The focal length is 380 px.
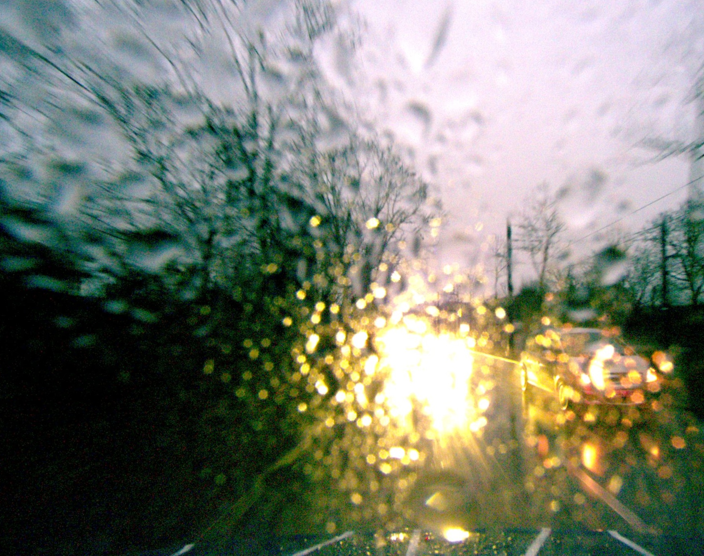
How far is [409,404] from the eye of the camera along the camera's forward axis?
50.5 ft

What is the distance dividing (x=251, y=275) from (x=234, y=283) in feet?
7.89

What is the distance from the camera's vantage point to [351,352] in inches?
848

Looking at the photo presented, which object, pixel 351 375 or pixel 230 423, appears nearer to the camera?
pixel 230 423

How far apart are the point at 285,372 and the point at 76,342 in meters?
4.90

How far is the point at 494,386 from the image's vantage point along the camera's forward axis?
10.9m

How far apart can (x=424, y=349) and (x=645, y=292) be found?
160ft

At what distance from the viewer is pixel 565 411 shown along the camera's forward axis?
265 inches

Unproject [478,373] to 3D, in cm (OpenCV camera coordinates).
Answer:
(516, 384, 1467)

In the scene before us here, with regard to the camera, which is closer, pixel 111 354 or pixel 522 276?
pixel 111 354

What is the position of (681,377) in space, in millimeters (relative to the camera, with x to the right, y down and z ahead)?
(10095, 2941, 9917)

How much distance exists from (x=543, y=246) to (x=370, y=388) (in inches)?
441

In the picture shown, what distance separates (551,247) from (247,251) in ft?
42.1

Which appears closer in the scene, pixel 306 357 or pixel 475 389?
pixel 475 389

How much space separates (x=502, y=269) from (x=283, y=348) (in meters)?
19.6

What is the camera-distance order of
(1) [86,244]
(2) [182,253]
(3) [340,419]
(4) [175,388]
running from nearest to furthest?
(4) [175,388], (3) [340,419], (1) [86,244], (2) [182,253]

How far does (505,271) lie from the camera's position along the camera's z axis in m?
26.8

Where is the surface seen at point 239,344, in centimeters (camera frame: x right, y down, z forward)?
(-312, 191, 1136)

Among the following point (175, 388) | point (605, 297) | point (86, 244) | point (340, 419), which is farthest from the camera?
point (605, 297)

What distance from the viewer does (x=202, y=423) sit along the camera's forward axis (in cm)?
577

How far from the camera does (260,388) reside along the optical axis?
8457 millimetres

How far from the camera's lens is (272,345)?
13026 mm

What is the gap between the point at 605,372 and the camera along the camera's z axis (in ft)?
21.3
